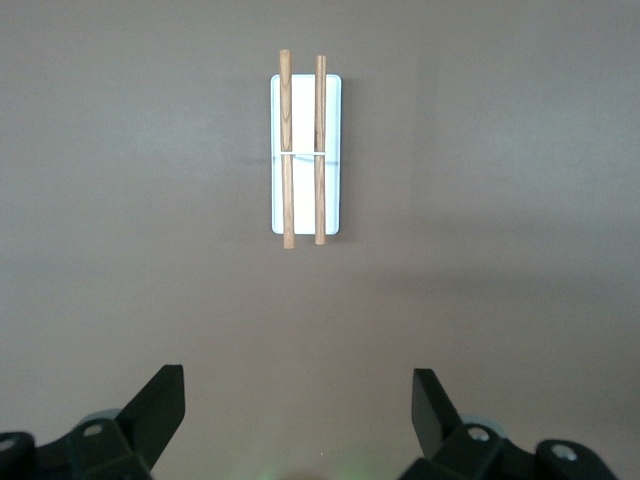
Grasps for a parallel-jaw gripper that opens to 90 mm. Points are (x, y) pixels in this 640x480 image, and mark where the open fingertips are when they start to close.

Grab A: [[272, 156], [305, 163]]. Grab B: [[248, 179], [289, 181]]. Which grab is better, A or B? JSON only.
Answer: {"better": "A", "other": "finger_hits_object"}

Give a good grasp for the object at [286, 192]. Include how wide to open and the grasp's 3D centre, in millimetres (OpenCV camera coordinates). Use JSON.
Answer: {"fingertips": [[275, 154], [303, 154]], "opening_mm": 36, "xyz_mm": [-44, -116, 504]}

